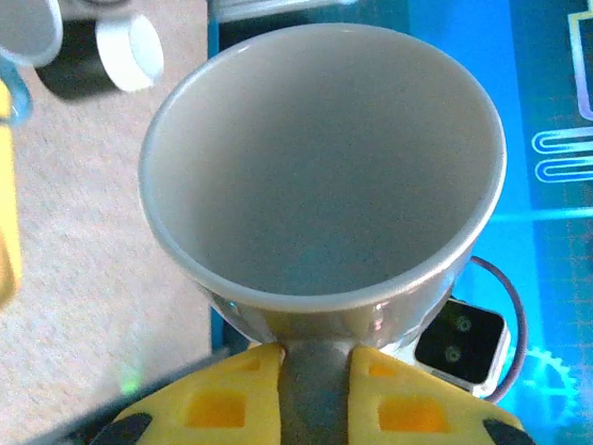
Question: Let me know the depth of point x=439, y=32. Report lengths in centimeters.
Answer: ~81.1 cm.

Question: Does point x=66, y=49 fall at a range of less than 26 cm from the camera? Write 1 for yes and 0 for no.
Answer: 0

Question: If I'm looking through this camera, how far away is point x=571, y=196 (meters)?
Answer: ~0.724 m.

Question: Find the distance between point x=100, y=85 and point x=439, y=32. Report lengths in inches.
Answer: ~26.0 in.

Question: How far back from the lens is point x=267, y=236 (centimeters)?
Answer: ~13.5 cm.

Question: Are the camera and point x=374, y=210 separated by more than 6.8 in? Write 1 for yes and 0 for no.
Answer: 0

